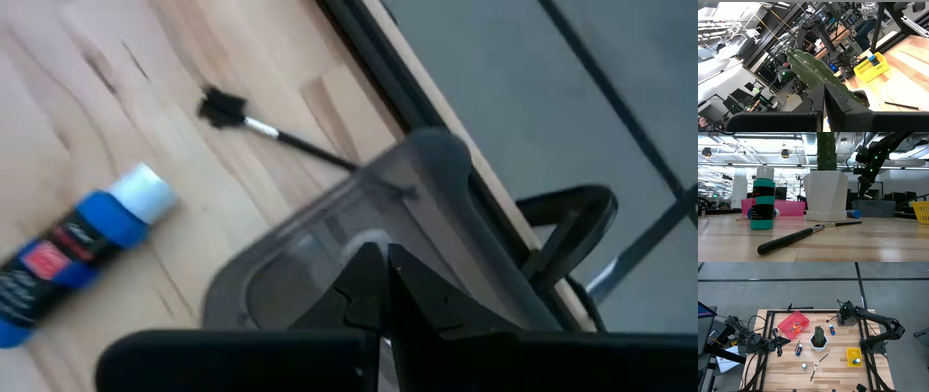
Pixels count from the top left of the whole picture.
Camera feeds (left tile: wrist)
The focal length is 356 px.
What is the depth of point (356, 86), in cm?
24.9
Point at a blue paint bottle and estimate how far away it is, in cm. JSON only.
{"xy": [76, 252], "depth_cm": 16.3}
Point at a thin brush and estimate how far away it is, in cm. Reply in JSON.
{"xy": [273, 131], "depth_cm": 22.6}
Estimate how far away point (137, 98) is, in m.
0.212
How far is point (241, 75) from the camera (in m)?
0.230
